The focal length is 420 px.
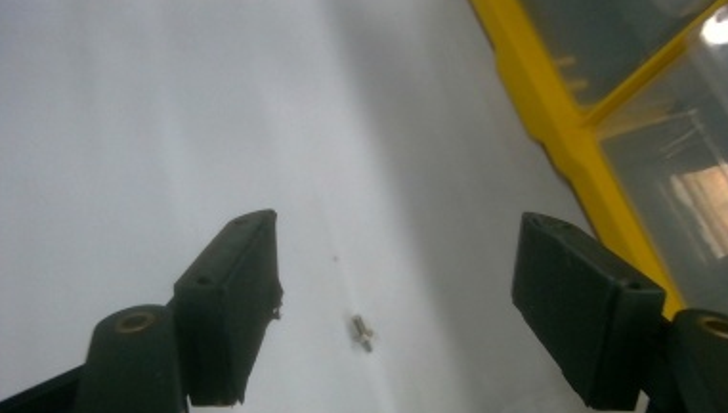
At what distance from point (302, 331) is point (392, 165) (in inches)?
3.67

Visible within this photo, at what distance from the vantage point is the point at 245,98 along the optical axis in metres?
0.216

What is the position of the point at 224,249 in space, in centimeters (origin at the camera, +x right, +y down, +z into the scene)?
(-2.7, 0.8, 7.9)

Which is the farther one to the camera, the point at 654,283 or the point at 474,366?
the point at 474,366

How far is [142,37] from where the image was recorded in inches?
8.62

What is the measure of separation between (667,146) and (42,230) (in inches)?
10.79

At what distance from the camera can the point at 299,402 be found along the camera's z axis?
17.1cm

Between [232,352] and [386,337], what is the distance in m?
0.126

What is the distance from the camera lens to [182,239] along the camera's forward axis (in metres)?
0.186

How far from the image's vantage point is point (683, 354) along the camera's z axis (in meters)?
0.061

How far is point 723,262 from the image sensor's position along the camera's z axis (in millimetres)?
170

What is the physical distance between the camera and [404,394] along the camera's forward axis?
0.584ft

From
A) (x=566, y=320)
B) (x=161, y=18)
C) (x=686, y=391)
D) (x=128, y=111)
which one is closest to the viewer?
(x=686, y=391)

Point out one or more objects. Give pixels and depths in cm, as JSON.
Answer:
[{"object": "screw", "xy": [362, 331], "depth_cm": 18.2}]

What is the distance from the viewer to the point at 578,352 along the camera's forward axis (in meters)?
0.078

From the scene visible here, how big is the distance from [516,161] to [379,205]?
0.270ft

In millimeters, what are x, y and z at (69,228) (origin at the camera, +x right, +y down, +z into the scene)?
(-130, 10, 181)

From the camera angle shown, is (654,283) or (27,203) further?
(27,203)
